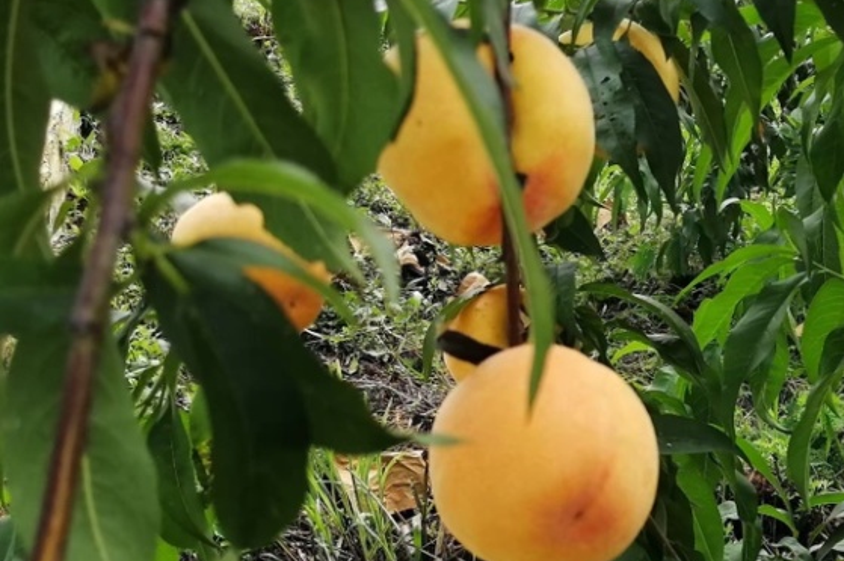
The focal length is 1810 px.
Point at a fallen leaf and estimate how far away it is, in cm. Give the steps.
Location: (387, 480)
Edges: (335, 474), (426, 481)
Span in pixels = √((426 - 335)² + (481 - 474)²) = 91 px
True span ≈ 8.3 cm
Distance = focal length · true span / span in pixels = 1810 · 8.3 / 91 = 165.1 cm
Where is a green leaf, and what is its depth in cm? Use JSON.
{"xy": [467, 83], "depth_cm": 38.8}
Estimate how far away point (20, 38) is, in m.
0.460
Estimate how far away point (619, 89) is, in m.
0.691
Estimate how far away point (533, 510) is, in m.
0.496
